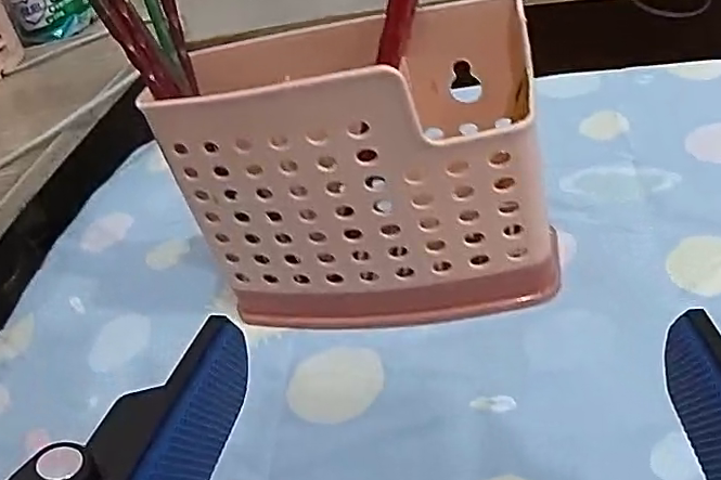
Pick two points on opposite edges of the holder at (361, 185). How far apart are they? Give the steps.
Actual span ≈ 15.8 cm
Edges: (325, 25), (375, 325)
Apparent span = √((375 - 325)² + (325 - 25)²) = 304 px
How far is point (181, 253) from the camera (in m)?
0.430
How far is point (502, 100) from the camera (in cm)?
34.1
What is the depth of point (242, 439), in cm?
29.7
